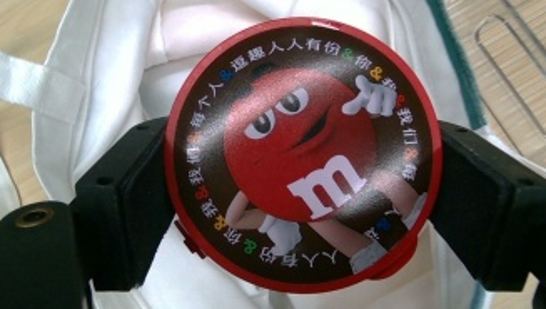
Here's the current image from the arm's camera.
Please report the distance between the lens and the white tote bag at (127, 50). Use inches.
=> It's 9in away.
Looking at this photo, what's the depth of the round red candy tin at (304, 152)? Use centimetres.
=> Roughly 9cm from the viewpoint.
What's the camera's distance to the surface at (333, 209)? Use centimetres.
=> I'd say 9cm.
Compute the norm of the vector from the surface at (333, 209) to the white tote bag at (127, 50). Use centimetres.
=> Best guess: 20cm.
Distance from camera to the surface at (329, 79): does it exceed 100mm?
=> No
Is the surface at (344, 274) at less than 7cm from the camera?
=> No
